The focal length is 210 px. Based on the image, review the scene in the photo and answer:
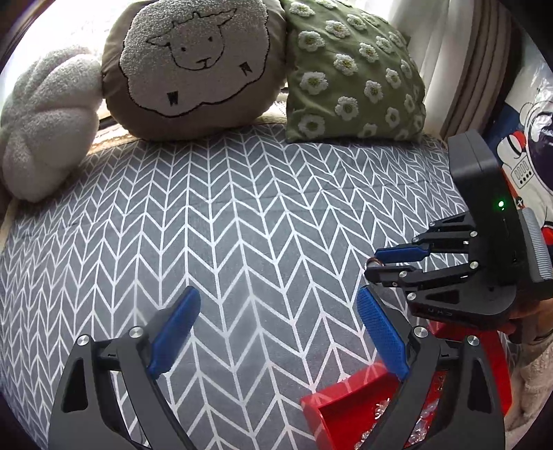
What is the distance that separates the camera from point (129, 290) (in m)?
0.162

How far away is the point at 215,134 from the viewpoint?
32.8 cm

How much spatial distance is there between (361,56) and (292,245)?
1.184ft

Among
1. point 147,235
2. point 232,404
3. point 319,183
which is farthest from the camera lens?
point 319,183

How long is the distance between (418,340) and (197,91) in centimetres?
35.8

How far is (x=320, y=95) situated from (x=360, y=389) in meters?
0.378

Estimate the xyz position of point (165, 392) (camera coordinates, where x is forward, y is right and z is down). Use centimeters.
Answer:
(11.4, -8.7, 12.8)

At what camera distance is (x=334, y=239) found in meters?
0.221

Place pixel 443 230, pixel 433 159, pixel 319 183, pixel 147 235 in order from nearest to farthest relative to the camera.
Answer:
pixel 443 230 → pixel 147 235 → pixel 319 183 → pixel 433 159

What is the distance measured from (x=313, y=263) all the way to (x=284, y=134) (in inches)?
9.76

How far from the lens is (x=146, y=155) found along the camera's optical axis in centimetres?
28.7

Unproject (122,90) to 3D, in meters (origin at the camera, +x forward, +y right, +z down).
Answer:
(0.215, -0.243, -0.220)

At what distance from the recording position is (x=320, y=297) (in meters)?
0.181

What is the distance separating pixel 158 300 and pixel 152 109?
0.907 feet

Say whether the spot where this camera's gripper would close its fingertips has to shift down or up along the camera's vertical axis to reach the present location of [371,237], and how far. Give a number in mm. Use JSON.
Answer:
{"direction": "up", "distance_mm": 26}

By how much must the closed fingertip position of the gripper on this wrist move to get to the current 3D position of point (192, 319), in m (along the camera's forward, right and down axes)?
(-0.033, -0.043, 0.012)

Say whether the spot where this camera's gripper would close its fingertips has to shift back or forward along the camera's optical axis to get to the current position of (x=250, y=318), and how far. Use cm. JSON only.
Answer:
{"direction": "forward", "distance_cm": 3.3}

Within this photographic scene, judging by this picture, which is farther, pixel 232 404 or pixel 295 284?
pixel 295 284

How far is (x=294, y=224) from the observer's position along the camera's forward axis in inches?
9.00

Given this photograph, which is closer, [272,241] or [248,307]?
[248,307]

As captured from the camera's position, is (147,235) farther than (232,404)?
Yes

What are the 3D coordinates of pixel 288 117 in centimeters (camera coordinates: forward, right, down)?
(32.6, 2.2, -19.1)

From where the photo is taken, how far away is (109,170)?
0.264m

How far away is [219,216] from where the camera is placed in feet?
0.740

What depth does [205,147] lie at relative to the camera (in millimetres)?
305

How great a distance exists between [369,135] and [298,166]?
0.603 ft

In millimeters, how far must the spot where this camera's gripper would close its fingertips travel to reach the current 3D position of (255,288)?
56
